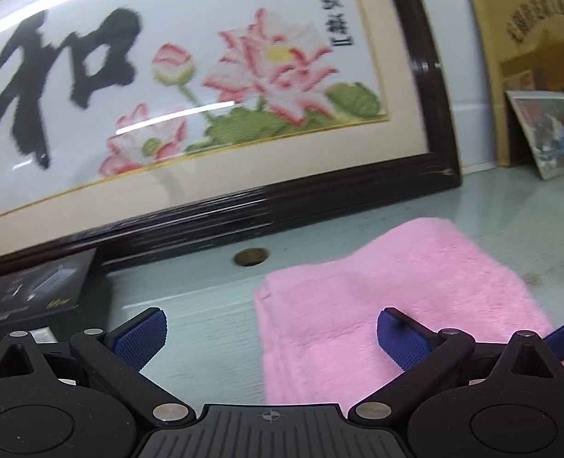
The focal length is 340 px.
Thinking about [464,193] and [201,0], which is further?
[464,193]

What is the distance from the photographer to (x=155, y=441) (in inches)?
1.96

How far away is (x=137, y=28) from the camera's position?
30.0cm

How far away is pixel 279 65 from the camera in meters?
0.338

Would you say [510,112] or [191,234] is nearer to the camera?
[191,234]

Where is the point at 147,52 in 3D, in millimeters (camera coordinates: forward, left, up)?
(309, 141, 188)

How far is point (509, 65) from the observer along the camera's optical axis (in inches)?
15.76

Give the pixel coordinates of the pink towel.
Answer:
(394, 300)

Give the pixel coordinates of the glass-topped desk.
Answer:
(196, 286)

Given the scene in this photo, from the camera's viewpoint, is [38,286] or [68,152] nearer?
[38,286]

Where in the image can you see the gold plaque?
(541, 37)

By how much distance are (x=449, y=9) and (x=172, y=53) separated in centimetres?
40.3

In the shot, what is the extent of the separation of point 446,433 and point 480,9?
0.568 meters

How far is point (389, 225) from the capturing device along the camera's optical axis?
0.347 meters

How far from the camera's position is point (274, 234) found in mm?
366

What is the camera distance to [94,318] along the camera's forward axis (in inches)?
9.28

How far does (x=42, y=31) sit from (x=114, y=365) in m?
0.405

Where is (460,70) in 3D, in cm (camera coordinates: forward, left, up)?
(43.4, -27.4, 24.2)

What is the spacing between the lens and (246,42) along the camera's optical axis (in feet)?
1.071

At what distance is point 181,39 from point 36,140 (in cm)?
19.5

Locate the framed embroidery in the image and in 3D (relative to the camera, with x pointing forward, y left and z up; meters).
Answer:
[173,93], at (0.324, 0.111, 0.141)
